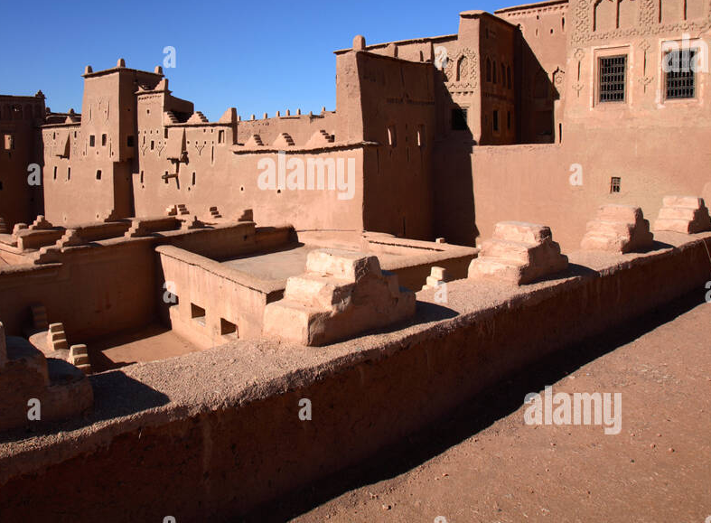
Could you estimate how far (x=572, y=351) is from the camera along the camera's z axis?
19.1 feet

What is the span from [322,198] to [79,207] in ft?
46.3

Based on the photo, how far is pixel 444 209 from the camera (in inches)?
850

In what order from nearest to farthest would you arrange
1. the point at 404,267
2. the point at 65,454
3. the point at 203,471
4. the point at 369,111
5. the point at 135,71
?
the point at 65,454 → the point at 203,471 → the point at 404,267 → the point at 369,111 → the point at 135,71

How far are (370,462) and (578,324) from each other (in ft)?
9.85

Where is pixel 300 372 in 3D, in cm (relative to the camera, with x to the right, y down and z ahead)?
(-32, 62, 352)

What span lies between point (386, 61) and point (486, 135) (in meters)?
5.29

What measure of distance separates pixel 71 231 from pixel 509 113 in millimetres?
17549

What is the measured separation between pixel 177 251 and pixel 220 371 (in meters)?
10.8

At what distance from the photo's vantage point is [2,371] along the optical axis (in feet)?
8.46

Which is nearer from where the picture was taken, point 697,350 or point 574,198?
point 697,350

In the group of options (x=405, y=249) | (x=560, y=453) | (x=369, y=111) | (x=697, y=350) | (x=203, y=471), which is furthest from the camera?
(x=369, y=111)

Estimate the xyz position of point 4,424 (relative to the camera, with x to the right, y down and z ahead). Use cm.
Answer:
(-151, 70, 263)

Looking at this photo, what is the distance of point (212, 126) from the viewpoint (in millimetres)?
21452

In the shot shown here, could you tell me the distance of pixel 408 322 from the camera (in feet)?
14.5

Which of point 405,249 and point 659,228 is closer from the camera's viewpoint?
point 659,228

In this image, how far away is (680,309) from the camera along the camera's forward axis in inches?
292

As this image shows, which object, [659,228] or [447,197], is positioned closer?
[659,228]

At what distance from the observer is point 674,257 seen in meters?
7.73

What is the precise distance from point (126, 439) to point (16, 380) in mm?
551

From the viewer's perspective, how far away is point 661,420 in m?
4.52

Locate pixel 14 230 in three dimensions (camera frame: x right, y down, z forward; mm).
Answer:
(-7918, -711, 13853)

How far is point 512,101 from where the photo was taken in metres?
24.9
